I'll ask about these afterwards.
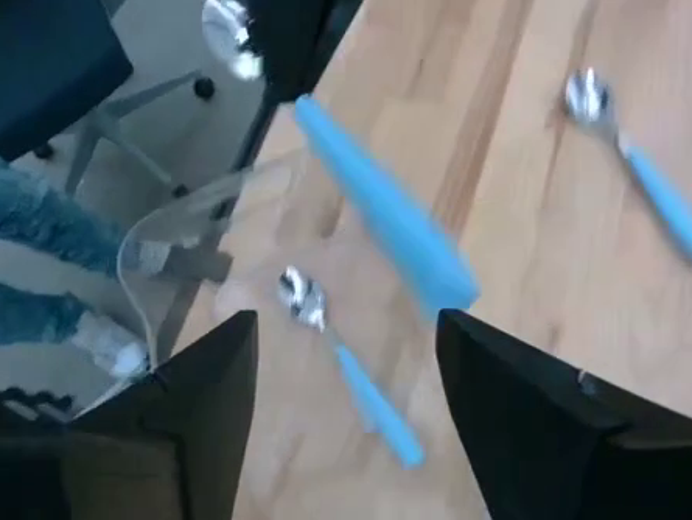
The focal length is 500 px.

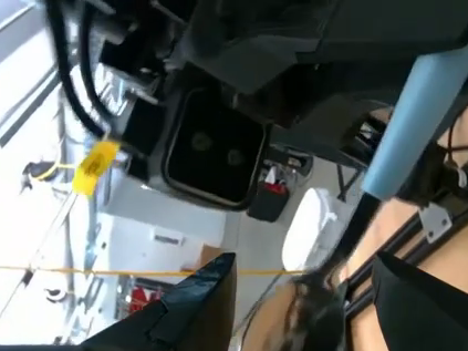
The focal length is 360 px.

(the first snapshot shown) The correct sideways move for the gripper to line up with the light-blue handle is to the right.
